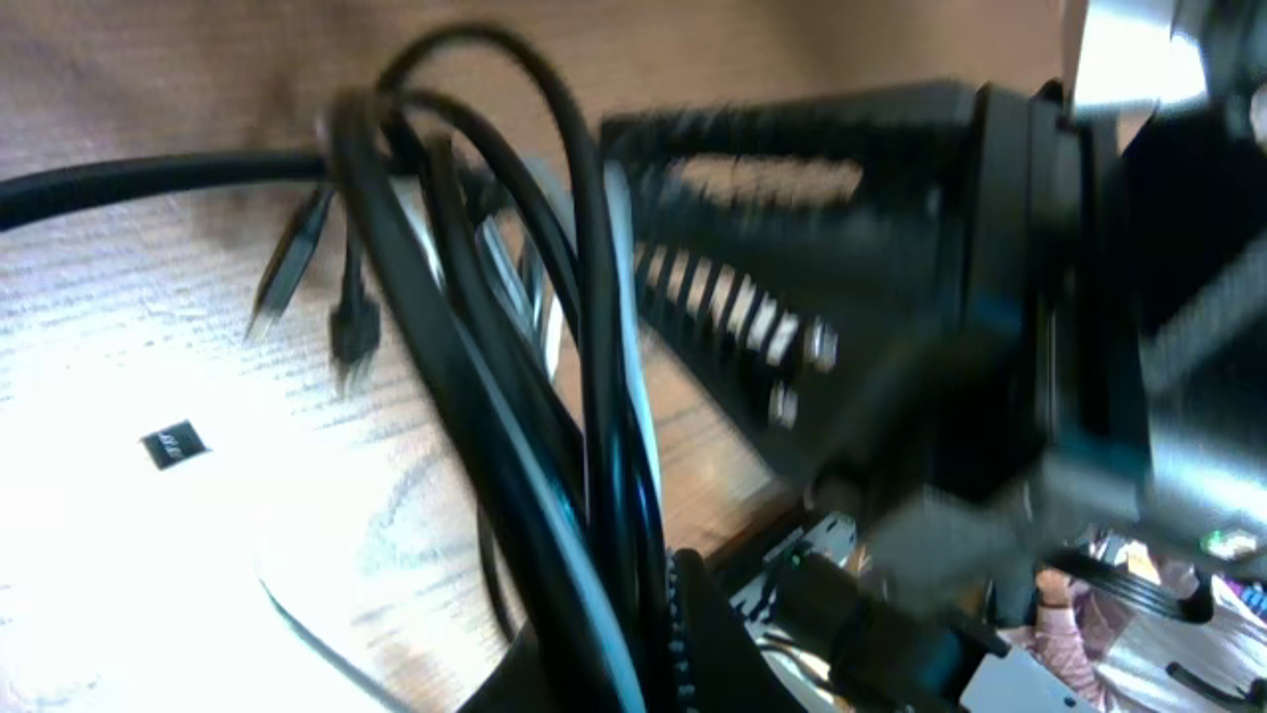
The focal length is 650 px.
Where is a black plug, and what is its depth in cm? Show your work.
Location: (297, 246)
Endpoints: (250, 339), (326, 189)
Apparent size = sqrt((326 - 250)^2 + (339 - 189)^2) = 168 px
Real size: about 5.5 cm
Distance from the camera = focal length * real size / apparent size = 650 * 5.5 / 168 = 21.3 cm
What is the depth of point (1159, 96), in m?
0.077
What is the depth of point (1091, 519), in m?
0.085
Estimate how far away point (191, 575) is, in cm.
22.0
